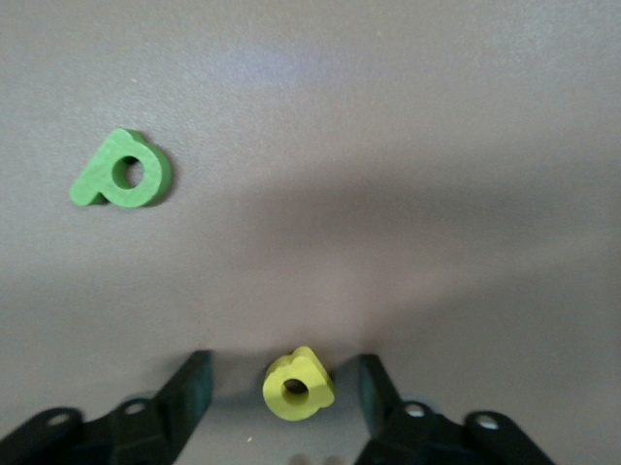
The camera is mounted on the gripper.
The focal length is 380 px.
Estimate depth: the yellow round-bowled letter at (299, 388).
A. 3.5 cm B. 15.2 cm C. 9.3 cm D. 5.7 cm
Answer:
B
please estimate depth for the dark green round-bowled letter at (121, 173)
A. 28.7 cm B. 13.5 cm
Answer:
B
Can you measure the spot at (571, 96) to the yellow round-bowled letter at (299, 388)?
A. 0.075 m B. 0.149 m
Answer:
B
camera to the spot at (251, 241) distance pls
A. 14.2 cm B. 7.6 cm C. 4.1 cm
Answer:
A
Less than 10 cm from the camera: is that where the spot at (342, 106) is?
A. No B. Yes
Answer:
A
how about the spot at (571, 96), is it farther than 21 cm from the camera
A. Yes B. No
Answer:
B
